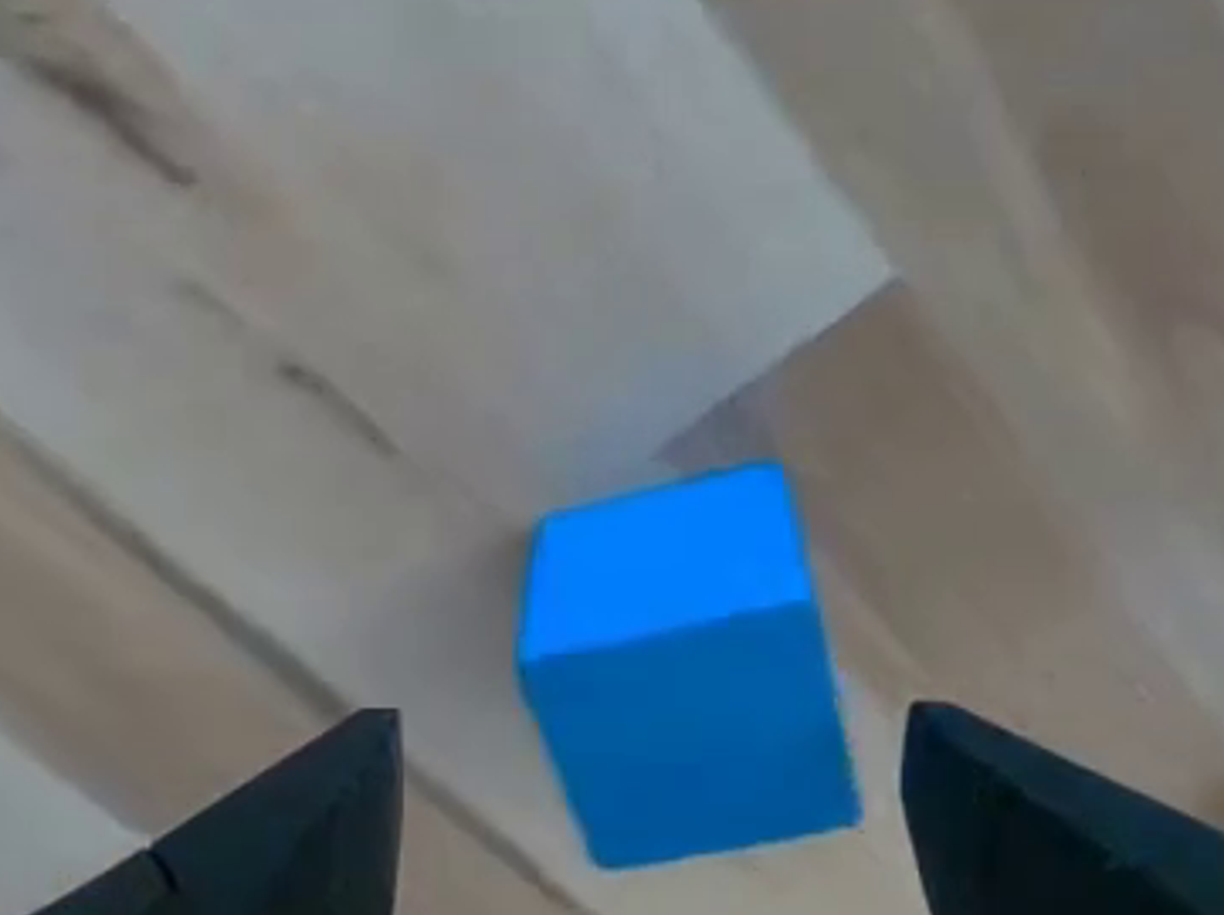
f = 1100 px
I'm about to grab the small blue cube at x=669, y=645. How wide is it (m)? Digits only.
0.029

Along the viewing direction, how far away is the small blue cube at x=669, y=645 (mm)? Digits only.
105

